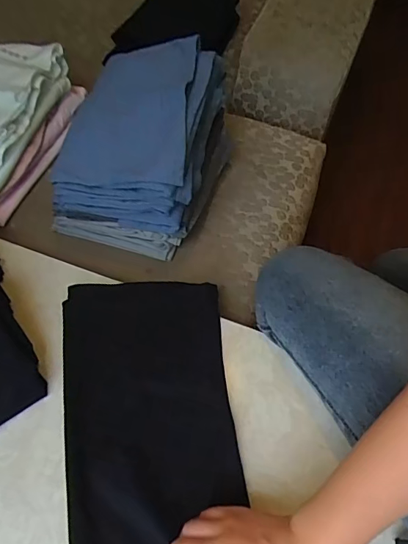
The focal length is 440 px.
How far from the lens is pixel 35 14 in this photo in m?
0.908

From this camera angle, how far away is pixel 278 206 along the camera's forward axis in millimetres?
696

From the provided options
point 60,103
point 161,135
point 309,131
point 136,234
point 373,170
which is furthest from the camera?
point 373,170

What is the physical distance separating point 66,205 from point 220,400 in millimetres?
328

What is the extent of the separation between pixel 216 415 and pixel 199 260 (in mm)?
229

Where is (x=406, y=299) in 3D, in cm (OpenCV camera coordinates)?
(21.4, 2.9, 45.9)

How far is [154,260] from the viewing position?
24.49 inches

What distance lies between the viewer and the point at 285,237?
2.210ft

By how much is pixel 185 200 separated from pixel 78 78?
605 mm

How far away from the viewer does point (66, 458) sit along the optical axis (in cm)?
43.7

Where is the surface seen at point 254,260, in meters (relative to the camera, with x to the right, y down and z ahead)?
(0.073, -0.017, 0.634)

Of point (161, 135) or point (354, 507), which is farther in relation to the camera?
point (161, 135)

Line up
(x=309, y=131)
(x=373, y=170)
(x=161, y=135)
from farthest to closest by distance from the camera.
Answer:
(x=373, y=170), (x=309, y=131), (x=161, y=135)

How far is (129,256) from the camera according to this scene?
62.9 cm

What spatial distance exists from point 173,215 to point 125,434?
0.266 metres

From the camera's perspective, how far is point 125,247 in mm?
631

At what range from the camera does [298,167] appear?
2.486ft

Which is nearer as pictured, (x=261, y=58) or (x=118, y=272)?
(x=118, y=272)

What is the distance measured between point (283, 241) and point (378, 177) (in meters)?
1.100

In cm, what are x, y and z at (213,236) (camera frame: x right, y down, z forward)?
(1.4, -5.3, 65.7)

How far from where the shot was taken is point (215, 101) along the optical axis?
62.9 centimetres

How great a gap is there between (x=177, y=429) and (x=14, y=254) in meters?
0.315

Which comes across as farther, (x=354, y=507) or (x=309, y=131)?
(x=309, y=131)
